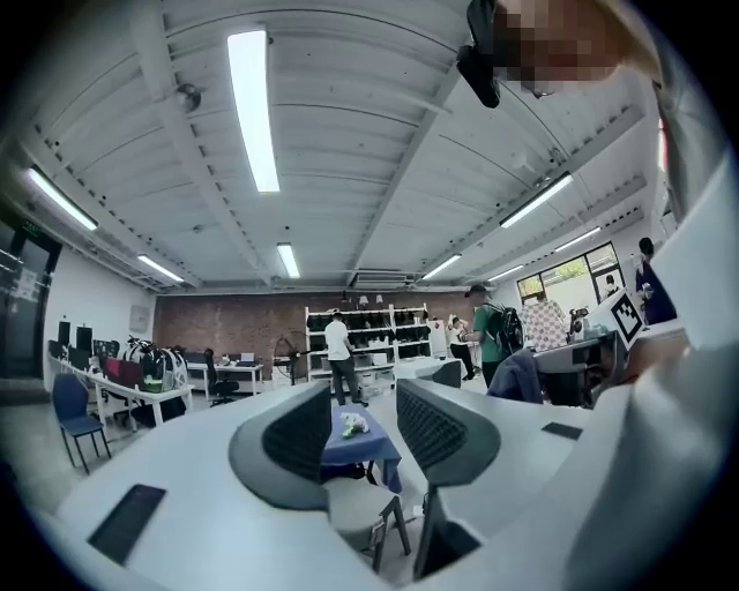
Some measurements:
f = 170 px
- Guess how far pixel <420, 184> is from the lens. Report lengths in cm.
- 184.5 centimetres
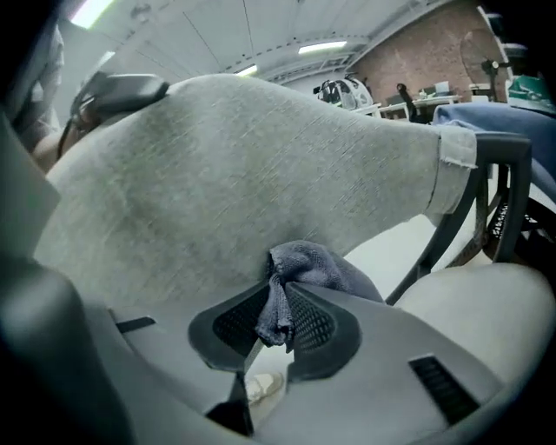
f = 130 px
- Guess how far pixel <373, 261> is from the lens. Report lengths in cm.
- 59.2 centimetres
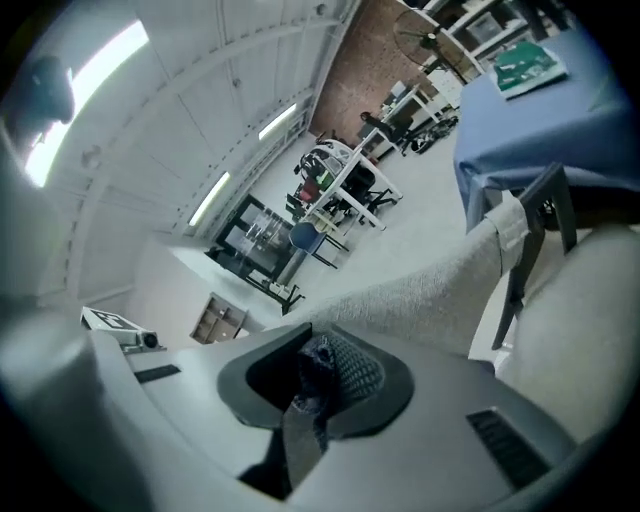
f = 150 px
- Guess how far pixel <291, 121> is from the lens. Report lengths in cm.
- 350.1 centimetres
